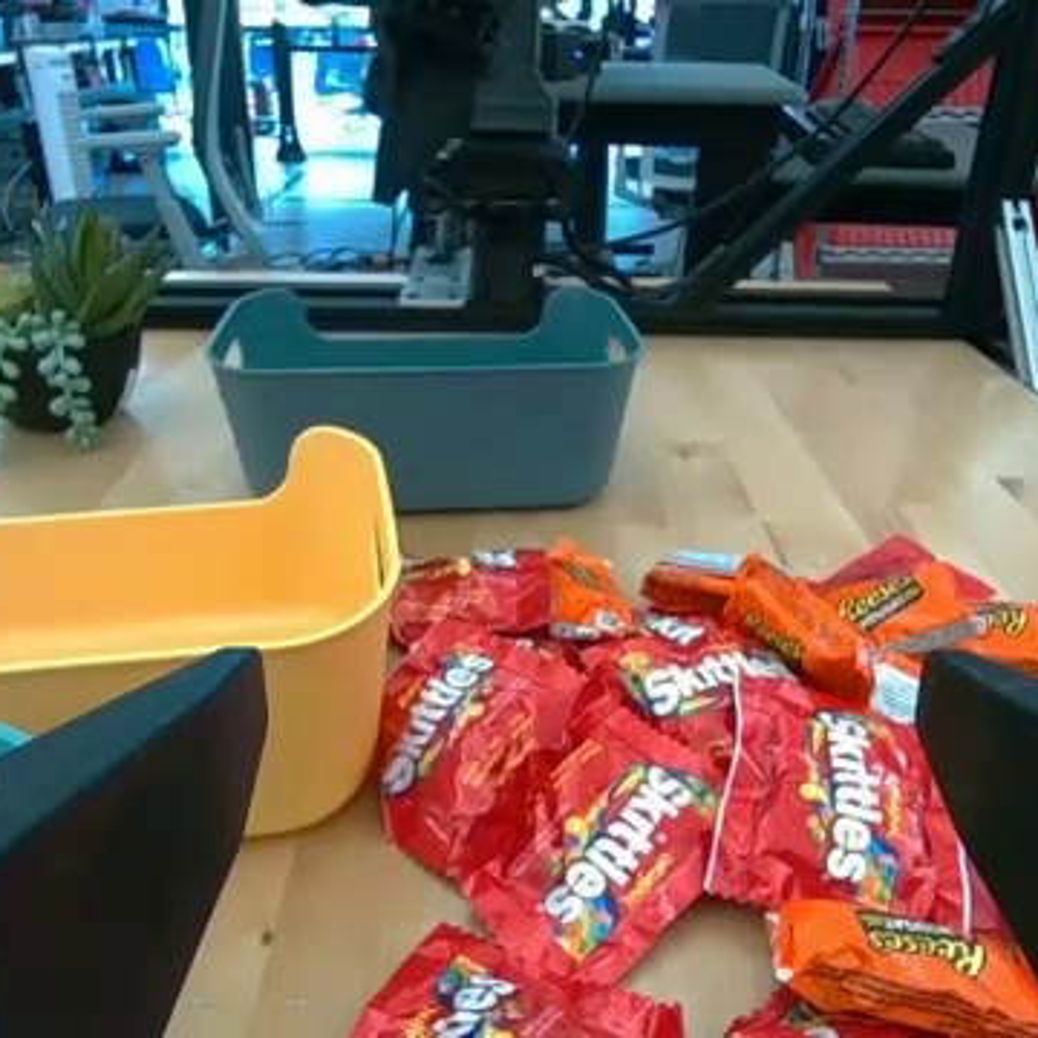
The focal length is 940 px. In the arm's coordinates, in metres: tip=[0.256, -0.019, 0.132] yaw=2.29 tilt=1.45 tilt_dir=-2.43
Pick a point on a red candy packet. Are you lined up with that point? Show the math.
Red candy packet: at (589, 883)
Going straight down, the gripper lands: below the image
Error right in the image ≈ 0.008 m
Error up in the image ≈ 0.093 m
Image right, in the arm's axes = (cos(yaw), sin(yaw)) = (cos(2.29), sin(2.29)) = (-0.659, 0.752)
Image up, in the arm's axes = (-sin(yaw), cos(yaw)) = (-0.752, -0.659)
Move = error right × image right + error up × image up = 0.008 × (-0.659, 0.752) + 0.093 × (-0.752, -0.659) = (-0.075, -0.055) m
Goal = tip + move = (0.256, -0.019) + (-0.075, -0.055) = (0.181, -0.074) m
Length of the move = √((-0.075)² + (-0.055)²) = 0.093 m
Lined up (within 0.02 m)? 0.093 ≥ 0.02, so no
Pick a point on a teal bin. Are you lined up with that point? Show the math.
Teal bin: at (488, 413)
Going straight down, the gripper lands: below the image
Error right in the image ≈ -0.027 m
Error up in the image ≈ 0.314 m
Image right, in the arm's axes = (cos(yaw), sin(yaw)) = (cos(2.29), sin(2.29)) = (-0.659, 0.752)
Image up, in the arm's axes = (-sin(yaw), cos(yaw)) = (-0.752, -0.659)
Move = error right × image right + error up × image up = -0.027 × (-0.659, 0.752) + 0.314 × (-0.752, -0.659) = (-0.218, -0.227) m
Goal = tip + move = (0.256, -0.019) + (-0.218, -0.227) = (0.038, -0.246) m
Length of the move = √((-0.218)² + (-0.227)²) = 0.315 m
Lined up (within 0.02 m)? 0.315 ≥ 0.02, so no
